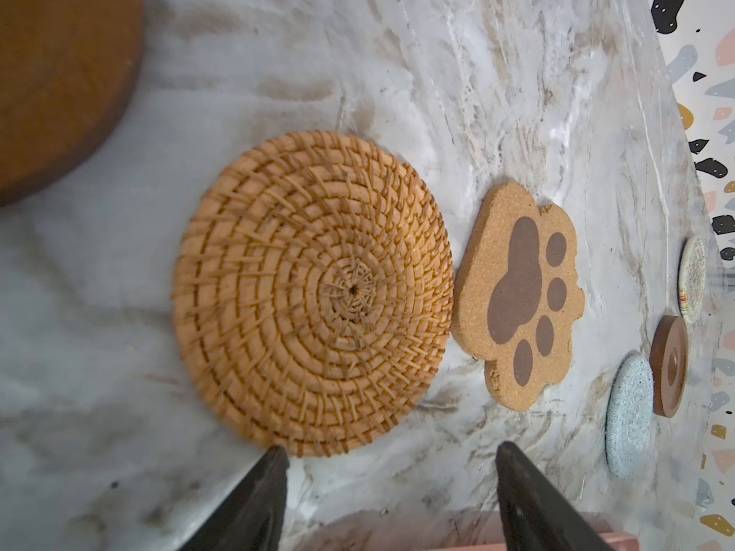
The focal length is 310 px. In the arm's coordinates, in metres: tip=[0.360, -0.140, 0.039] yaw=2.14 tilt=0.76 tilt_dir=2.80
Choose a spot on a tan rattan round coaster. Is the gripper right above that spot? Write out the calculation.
Tan rattan round coaster: pixel (313, 278)
Going straight down, the gripper lands at: (344, 433)
Offset right in the picture ≈ -0.011 m
Offset up in the picture ≈ 0.053 m
Picture right, in the arm's axes = (cos(yaw), sin(yaw)) = (cos(2.14), sin(2.14)) = (-0.539, 0.842)
Picture up, in the arm's axes = (-sin(yaw), cos(yaw)) = (-0.842, -0.539)
Move = offset right × picture right + offset up × picture up = -0.011 × (-0.539, 0.842) + 0.053 × (-0.842, -0.539) = (-0.039, -0.038) m
Goal = tip + move = (0.360, -0.140) + (-0.039, -0.038) = (0.321, -0.178) m
Length of the move = √((-0.039)² + (-0.038)²) = 0.054 m
Lined up (within 0.02 m)? 0.054 ≥ 0.02, so no
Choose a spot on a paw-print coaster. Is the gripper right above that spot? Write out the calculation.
Paw-print coaster: pixel (518, 295)
Going straight down, the gripper lands at: (344, 433)
Offset right in the picture ≈ 0.108 m
Offset up in the picture ≈ 0.043 m
Picture right, in the arm's axes = (cos(yaw), sin(yaw)) = (cos(2.14), sin(2.14)) = (-0.539, 0.842)
Picture up, in the arm's axes = (-sin(yaw), cos(yaw)) = (-0.842, -0.539)
Move = offset right × picture right + offset up × picture up = 0.108 × (-0.539, 0.842) + 0.043 × (-0.842, -0.539) = (-0.094, 0.068) m
Goal = tip + move = (0.360, -0.140) + (-0.094, 0.068) = (0.266, -0.072) m
Length of the move = √((-0.094)² + 0.068²) = 0.116 m
Lined up (within 0.02 m)? 0.116 ≥ 0.02, so no
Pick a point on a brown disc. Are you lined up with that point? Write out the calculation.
Brown disc: pixel (670, 338)
Going straight down, the gripper lands at: (344, 433)
Offset right in the picture ≈ 0.404 m
Offset up in the picture ≈ -0.012 m (as if seen from straight overhead; perspective puts the point's pixel above the landing spot)
Picture right, in the arm's axes = (cos(yaw), sin(yaw)) = (cos(2.14), sin(2.14)) = (-0.539, 0.842)
Picture up, in the arm's axes = (-sin(yaw), cos(yaw)) = (-0.842, -0.539)
Move = offset right × picture right + offset up × picture up = 0.404 × (-0.539, 0.842) + (-0.012) × (-0.842, -0.539) = (-0.208, 0.347) m
Goal = tip + move = (0.360, -0.140) + (-0.208, 0.347) = (0.152, 0.207) m
Length of the move = √((-0.208)² + 0.347²) = 0.405 m
Lined up (within 0.02 m)? 0.405 ≥ 0.02, so no
